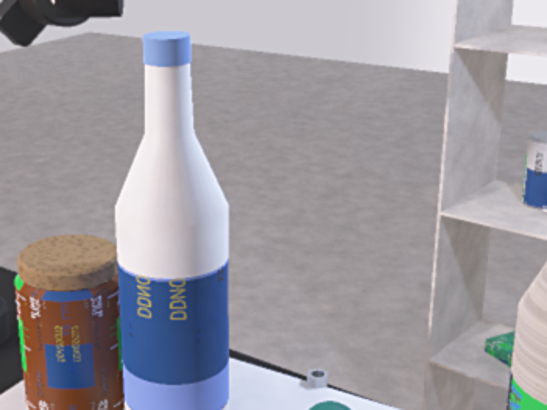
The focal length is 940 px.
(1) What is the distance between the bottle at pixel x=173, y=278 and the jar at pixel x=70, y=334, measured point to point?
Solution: 10.5 cm
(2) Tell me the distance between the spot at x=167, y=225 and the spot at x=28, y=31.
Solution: 43.8 cm
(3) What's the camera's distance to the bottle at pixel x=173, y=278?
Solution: 60.6 cm
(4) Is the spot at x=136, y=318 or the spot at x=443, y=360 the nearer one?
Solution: the spot at x=136, y=318
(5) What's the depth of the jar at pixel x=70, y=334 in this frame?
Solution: 65.9 cm
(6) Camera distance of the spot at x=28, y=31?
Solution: 94.3 cm
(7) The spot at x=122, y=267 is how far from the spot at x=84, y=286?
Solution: 4.7 cm
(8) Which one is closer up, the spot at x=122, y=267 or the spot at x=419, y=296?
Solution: the spot at x=122, y=267
